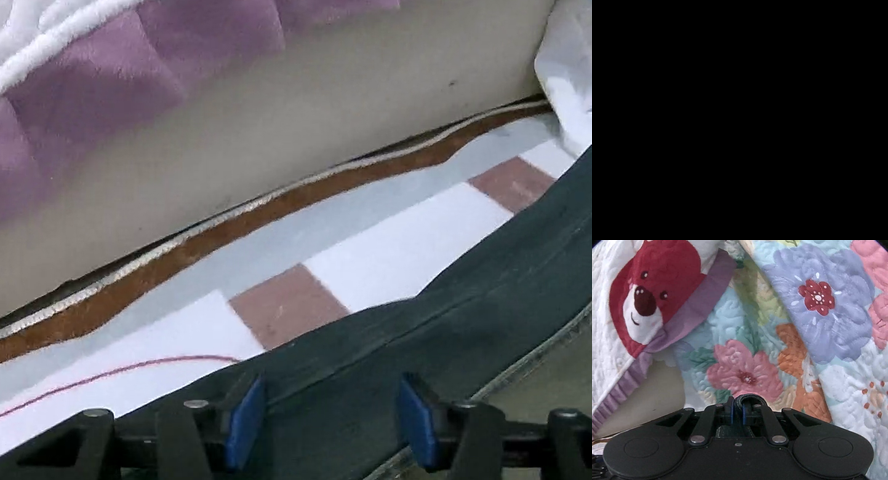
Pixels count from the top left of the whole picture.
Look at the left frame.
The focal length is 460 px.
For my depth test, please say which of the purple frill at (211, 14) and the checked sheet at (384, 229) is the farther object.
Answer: The checked sheet.
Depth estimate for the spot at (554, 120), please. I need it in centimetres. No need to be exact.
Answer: 37 cm.
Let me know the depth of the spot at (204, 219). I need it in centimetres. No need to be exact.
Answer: 27 cm.
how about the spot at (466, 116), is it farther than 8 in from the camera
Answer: Yep.
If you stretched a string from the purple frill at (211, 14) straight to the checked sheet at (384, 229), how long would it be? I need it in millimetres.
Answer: 153 mm.
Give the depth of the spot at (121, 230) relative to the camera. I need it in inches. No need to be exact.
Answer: 9 in.
